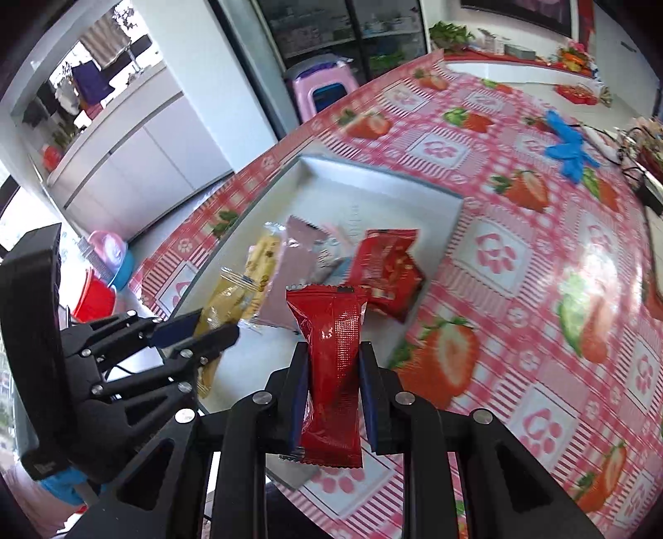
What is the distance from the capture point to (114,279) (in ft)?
3.622

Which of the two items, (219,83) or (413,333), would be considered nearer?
(413,333)

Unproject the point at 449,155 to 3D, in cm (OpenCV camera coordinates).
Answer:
(15.3, -16.9, 28.3)

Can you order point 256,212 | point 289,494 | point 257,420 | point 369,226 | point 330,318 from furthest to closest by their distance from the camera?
1. point 256,212
2. point 369,226
3. point 289,494
4. point 330,318
5. point 257,420

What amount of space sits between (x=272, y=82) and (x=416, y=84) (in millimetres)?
763

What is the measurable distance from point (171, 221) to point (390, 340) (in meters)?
1.567

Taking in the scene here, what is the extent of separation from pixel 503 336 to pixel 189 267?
0.346m

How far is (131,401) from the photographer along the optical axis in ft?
0.287

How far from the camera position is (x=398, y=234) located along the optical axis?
187 mm

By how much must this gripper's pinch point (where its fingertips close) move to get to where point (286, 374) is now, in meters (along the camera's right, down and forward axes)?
(-0.019, -0.001, -0.036)

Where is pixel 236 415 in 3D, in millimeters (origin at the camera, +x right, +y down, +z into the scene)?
(-30, 41, 67)

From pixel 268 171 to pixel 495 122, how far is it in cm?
38.0

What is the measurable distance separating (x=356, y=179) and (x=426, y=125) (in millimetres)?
183

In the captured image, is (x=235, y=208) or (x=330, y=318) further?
(x=235, y=208)

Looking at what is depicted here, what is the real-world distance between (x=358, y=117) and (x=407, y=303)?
317 mm

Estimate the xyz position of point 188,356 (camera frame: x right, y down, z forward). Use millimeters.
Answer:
(-87, 44, 131)

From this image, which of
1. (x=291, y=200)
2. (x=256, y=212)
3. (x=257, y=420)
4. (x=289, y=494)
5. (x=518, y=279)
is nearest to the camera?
(x=257, y=420)

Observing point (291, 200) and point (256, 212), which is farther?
point (291, 200)

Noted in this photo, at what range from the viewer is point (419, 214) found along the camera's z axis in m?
0.246

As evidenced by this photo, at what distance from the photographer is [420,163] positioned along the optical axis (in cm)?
28.6

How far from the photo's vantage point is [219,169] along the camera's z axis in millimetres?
1232

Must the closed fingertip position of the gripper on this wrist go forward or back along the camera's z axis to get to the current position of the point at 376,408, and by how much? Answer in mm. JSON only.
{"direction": "back", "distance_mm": 54}

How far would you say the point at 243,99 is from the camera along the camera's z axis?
0.859m

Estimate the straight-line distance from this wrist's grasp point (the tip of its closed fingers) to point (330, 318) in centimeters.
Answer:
2.3

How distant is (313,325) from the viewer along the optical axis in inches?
4.58

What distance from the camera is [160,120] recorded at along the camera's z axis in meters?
0.838

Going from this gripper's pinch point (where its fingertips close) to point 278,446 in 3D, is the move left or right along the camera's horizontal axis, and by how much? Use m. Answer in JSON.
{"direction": "left", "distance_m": 0.018}
